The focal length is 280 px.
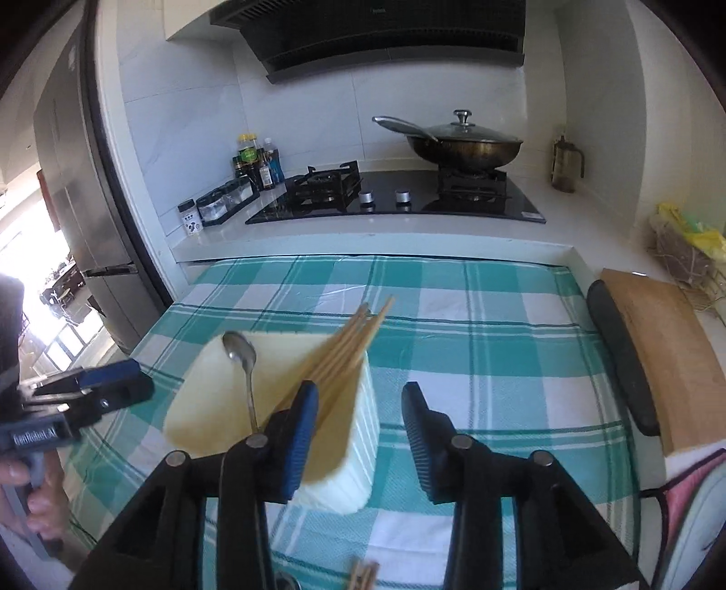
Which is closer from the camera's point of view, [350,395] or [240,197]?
[350,395]

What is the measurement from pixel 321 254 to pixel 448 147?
0.379 metres

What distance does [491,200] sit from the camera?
58.7 cm

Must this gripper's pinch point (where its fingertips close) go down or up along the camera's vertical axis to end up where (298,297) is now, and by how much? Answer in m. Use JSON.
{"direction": "up", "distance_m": 0.066}

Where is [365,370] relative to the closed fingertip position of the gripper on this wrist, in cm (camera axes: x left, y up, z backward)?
(-0.4, -0.5, -7.1)

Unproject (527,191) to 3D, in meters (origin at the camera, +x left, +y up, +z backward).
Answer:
(-0.502, 0.362, -0.659)

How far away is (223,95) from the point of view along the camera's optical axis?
73.1 centimetres

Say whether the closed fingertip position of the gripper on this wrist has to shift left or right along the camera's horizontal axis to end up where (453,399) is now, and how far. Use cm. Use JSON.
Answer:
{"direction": "right", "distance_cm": 11.0}

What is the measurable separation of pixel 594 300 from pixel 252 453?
1.554 ft

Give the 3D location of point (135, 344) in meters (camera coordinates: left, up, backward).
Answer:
(1.250, -0.171, -1.194)

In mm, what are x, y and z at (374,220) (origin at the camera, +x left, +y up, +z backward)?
(-34, 198, -570)

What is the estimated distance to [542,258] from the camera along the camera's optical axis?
0.449 metres

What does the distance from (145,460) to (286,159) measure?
1121mm

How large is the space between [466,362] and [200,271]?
2.442 ft

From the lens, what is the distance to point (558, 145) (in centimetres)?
60.5

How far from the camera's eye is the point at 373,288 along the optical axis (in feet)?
1.568

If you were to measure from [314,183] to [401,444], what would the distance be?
71.3cm

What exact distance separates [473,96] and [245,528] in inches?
43.27

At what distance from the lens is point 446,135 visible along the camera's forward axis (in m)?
0.514

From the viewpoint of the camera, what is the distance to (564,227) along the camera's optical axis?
1.542ft

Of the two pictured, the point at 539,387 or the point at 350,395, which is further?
the point at 539,387

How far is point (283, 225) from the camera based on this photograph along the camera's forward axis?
0.636 m

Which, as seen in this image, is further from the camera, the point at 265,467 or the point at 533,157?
the point at 533,157

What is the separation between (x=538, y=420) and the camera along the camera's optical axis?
0.831 ft

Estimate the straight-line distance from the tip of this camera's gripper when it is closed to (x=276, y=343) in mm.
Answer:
141

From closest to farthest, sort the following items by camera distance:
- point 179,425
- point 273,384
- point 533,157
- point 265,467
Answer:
point 265,467 → point 179,425 → point 273,384 → point 533,157

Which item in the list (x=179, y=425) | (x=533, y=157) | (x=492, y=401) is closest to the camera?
(x=179, y=425)
